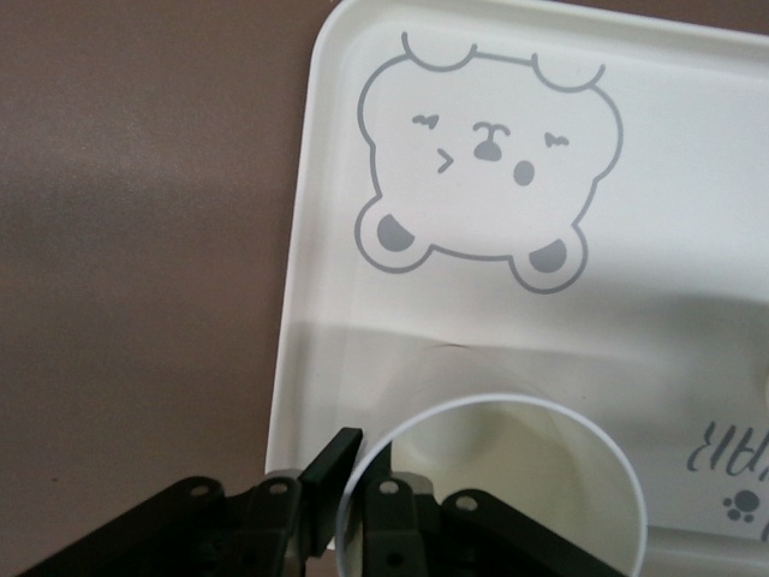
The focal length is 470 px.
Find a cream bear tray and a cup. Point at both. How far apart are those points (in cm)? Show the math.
Cream bear tray: at (535, 177), depth ≈ 18.2 cm
Cup: at (465, 426), depth ≈ 19.5 cm
Offset across the image ≈ 10.4 cm
Depth offset = 19.5 - 18.2 = 1.3 cm
Distance = √(offset across the image² + depth offset²) = √(10.4² + 1.3²) = 10.5 cm
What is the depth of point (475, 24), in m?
0.173
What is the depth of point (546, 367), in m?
0.193
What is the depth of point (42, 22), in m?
0.175
